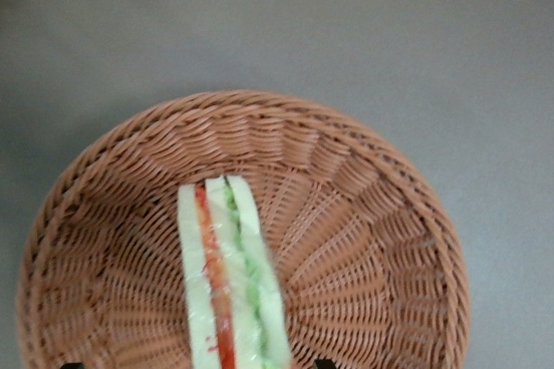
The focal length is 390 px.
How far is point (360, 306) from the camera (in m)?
0.285
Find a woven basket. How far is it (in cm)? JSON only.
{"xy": [380, 260], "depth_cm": 28.3}
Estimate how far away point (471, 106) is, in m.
0.276
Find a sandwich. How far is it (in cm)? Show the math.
Location: (230, 295)
Edges: (186, 303), (278, 284)
Apparent size = √((278 - 186)² + (303 - 284)²) = 94 px
True size ≈ 5.0 cm
Depth = focal length · true size / apparent size = 390 · 5.0 / 94 = 20.7 cm
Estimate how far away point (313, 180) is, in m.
0.276
